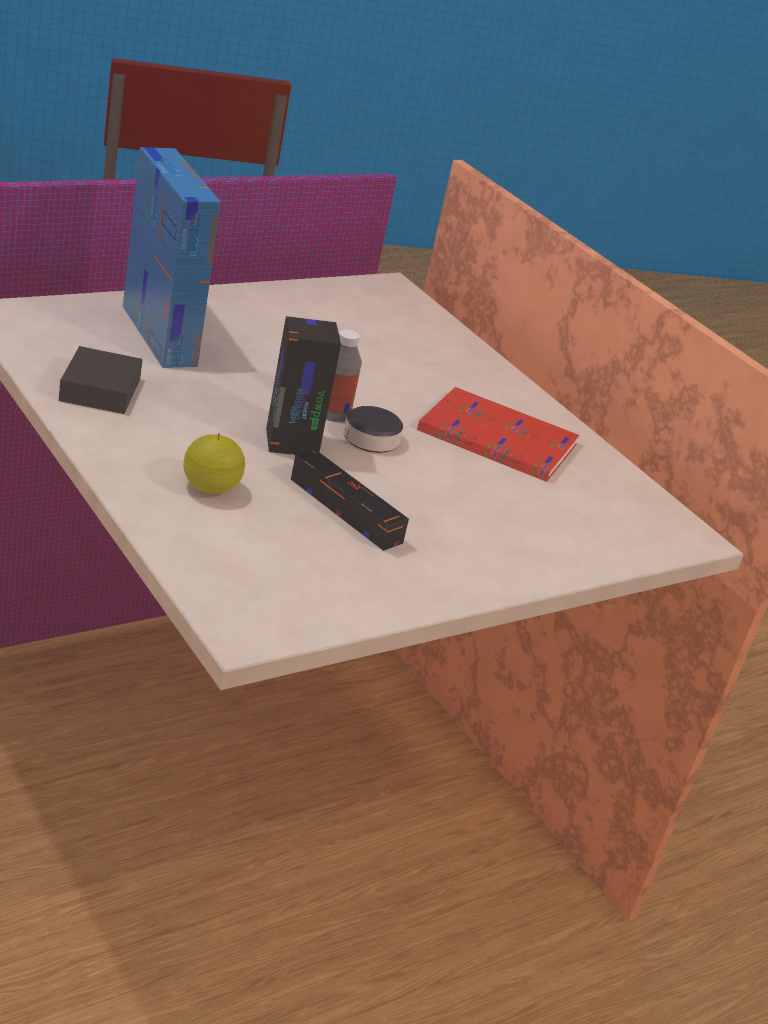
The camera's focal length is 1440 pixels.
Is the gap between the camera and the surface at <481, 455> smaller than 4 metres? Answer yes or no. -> yes
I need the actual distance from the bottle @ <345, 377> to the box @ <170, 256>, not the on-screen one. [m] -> about 0.3 metres
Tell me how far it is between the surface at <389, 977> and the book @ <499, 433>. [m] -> about 0.9 metres
